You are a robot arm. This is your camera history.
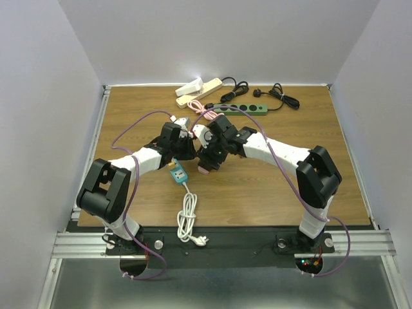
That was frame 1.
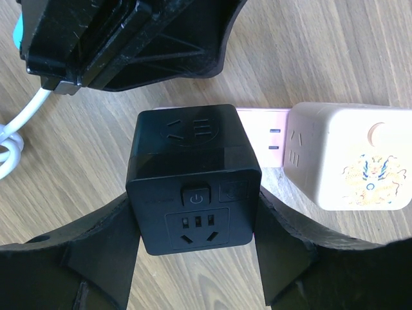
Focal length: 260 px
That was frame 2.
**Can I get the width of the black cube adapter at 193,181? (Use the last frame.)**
roughly 0.057 meters

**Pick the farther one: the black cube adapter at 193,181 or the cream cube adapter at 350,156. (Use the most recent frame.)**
the cream cube adapter

